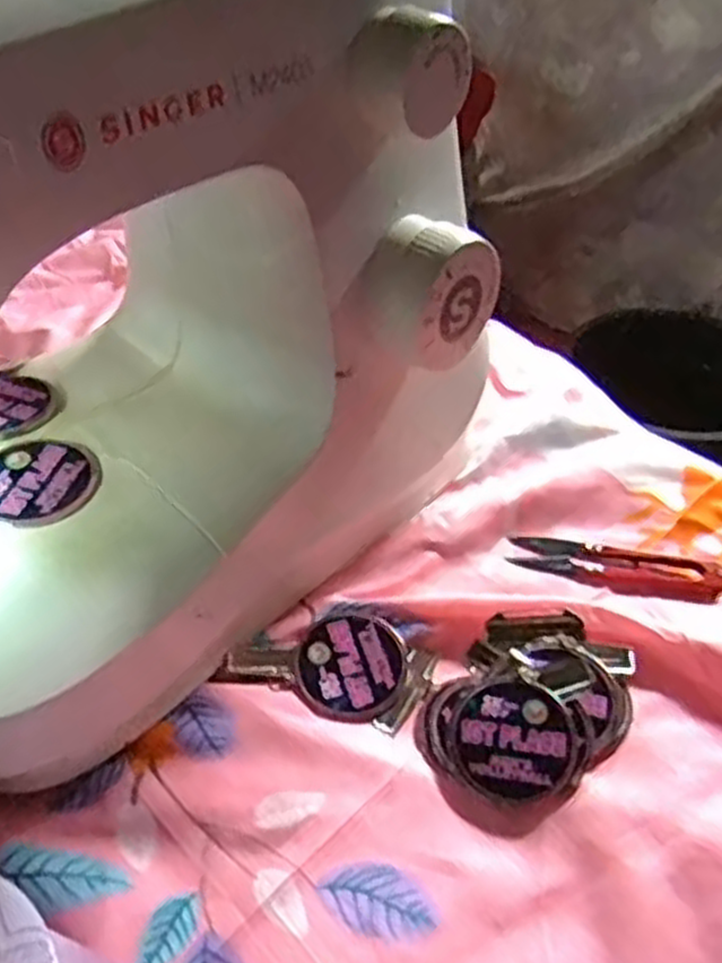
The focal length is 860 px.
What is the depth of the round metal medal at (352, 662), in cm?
38.5
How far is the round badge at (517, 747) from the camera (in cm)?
35.1
